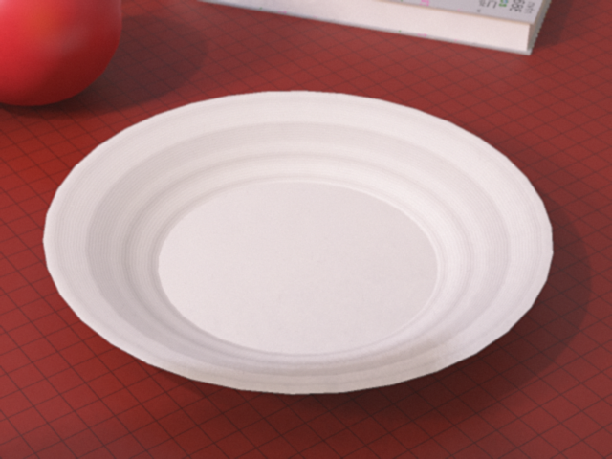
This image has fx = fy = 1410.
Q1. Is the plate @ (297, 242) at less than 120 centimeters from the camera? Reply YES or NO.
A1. YES

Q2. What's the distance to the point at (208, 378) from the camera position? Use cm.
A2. 41.5

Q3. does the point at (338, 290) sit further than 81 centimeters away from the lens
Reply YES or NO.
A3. NO

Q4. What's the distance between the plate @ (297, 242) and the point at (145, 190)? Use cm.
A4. 5.9

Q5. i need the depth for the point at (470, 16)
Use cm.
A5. 61.6

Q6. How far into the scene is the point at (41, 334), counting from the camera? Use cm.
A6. 46.2

